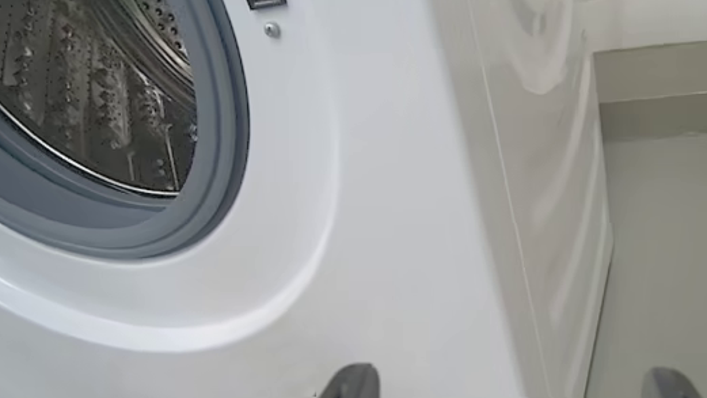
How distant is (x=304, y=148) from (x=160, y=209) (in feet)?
0.561

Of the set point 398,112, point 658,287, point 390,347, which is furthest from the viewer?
point 658,287

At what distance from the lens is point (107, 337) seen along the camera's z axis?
0.578 m

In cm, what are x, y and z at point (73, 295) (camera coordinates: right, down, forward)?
(-22.1, 7.9, 58.2)

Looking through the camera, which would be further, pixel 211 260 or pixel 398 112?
pixel 211 260

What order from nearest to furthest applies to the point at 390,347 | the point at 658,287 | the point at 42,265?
the point at 390,347 < the point at 42,265 < the point at 658,287

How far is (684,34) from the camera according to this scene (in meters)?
1.044

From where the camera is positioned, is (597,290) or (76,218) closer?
(76,218)

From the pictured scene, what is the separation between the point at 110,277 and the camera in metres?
0.554

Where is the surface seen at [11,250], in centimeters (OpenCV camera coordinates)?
(-26.6, 4.3, 58.1)

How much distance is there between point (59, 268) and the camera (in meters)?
0.573

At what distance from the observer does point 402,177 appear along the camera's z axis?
38.0 centimetres

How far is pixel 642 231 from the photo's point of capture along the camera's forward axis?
81.8 centimetres

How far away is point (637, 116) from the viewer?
973mm

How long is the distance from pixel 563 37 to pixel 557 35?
31 millimetres

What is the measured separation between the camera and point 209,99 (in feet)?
1.357

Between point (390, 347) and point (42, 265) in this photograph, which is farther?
point (42, 265)

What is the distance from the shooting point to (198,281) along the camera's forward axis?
1.696 ft

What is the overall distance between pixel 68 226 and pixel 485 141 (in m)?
0.329

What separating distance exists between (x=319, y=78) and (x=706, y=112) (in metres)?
0.771

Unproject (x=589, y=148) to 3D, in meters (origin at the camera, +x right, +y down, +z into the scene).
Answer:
(0.242, -0.054, 0.669)

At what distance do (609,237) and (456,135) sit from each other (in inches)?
20.16

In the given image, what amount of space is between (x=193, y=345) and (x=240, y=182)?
0.160m
